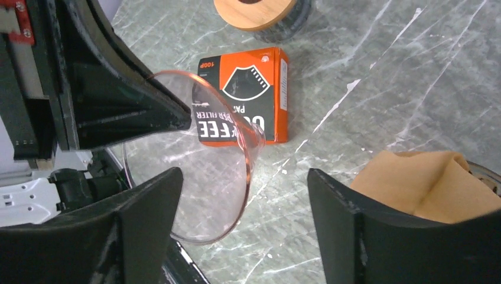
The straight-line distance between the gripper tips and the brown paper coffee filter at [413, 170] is 10 centimetres.
